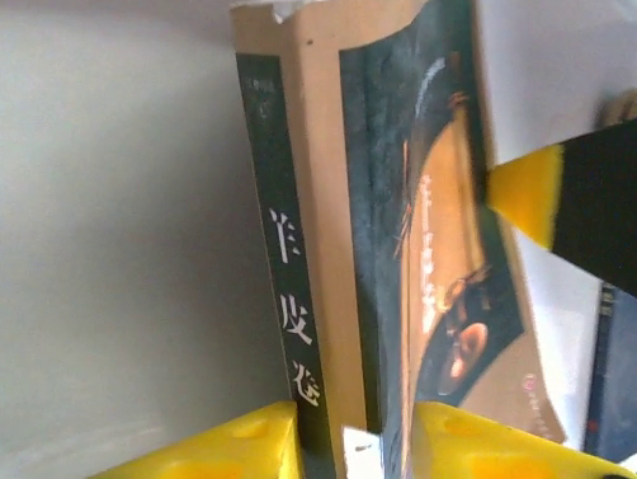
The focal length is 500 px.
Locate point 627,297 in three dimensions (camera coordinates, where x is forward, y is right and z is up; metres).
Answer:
(0.318, 0.206, -0.039)

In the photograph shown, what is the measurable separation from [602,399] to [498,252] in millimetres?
195

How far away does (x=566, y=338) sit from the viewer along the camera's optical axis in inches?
11.10

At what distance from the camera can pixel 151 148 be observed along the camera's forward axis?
117 millimetres

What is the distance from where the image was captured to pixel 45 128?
10.3 cm

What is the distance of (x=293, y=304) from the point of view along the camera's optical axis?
7.7 cm

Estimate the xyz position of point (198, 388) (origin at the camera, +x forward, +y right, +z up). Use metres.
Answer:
(0.131, -0.031, -0.038)

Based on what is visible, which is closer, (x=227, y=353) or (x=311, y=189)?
(x=311, y=189)

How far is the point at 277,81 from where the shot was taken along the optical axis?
6.6 cm

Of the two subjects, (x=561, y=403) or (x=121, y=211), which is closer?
(x=121, y=211)

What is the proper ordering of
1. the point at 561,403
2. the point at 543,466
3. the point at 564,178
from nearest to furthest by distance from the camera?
1. the point at 543,466
2. the point at 564,178
3. the point at 561,403

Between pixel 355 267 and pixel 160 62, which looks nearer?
pixel 355 267

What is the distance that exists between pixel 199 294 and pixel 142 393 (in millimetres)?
27

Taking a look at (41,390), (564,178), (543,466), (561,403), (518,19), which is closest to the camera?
(543,466)

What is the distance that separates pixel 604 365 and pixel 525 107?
192 millimetres

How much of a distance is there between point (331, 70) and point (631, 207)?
0.389 feet

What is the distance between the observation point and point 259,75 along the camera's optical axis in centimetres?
6.7

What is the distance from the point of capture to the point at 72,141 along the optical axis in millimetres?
106

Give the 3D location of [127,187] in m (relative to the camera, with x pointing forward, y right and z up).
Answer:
(0.114, -0.042, 0.012)

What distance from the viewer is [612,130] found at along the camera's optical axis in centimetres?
14.2

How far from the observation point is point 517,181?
168 millimetres

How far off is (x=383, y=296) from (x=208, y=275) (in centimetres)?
6.2

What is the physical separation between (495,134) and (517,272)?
60 millimetres
